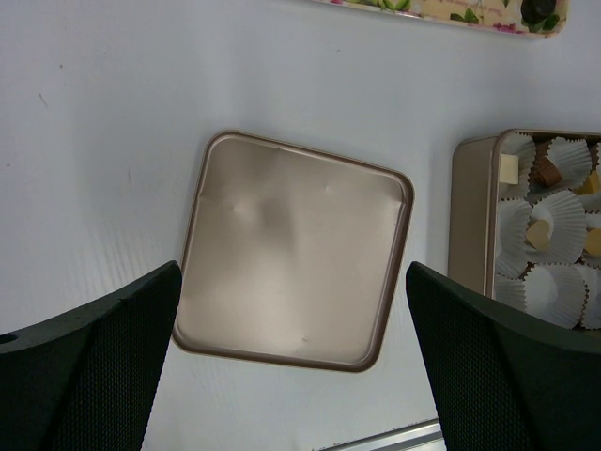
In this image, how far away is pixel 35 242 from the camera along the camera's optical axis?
0.920ft

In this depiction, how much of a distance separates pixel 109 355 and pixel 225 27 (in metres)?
0.281

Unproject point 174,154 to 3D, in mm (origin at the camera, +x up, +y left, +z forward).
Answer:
(59, 102, 296)

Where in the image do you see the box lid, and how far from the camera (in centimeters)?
(296, 248), 32.2 centimeters

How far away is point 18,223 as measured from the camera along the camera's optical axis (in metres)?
0.277

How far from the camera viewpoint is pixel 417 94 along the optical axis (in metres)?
0.333

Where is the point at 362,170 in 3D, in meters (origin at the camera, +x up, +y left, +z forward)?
(0.051, -0.054, 0.328)

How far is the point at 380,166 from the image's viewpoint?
1.081ft

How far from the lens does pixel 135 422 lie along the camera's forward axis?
10.7cm

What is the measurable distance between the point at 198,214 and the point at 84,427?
9.08 inches

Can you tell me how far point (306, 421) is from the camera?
1.107 ft

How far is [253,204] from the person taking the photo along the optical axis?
0.311 meters

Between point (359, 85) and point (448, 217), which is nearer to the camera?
point (359, 85)

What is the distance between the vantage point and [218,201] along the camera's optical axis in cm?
30.6

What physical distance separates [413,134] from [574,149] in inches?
6.02

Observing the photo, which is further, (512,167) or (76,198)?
(512,167)

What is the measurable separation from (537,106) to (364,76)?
0.594 ft

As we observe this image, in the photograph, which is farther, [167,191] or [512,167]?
[512,167]
